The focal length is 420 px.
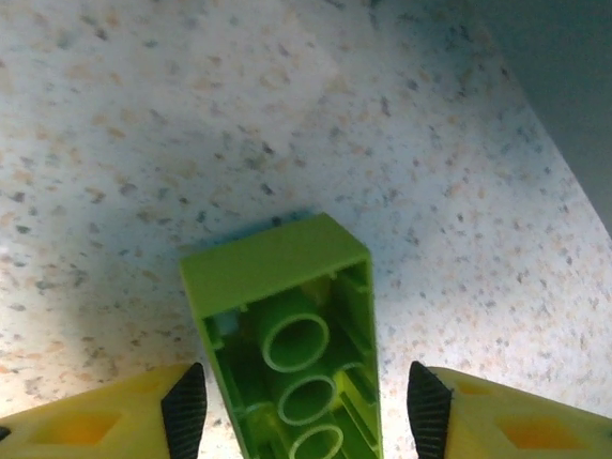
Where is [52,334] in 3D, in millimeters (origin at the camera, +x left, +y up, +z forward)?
(49, -20, 79)

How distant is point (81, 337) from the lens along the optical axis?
82mm

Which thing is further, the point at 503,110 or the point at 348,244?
the point at 503,110

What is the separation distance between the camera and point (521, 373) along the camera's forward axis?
16.1cm

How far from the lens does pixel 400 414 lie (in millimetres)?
139

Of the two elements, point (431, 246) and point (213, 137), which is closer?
point (213, 137)

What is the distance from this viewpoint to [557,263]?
0.457ft

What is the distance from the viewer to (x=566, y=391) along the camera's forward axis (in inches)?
7.24

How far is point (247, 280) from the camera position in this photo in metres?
0.07

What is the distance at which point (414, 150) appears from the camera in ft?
0.32

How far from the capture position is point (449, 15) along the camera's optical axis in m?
0.09

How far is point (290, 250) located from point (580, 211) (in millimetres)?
105

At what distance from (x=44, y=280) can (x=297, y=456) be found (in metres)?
0.06

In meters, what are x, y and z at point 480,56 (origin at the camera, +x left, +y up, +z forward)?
(-0.039, 0.039, 0.093)

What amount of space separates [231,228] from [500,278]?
89mm

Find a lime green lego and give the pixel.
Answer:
[286,352]

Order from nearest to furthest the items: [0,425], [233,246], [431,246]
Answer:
[0,425]
[233,246]
[431,246]

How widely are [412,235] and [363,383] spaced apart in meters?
0.04
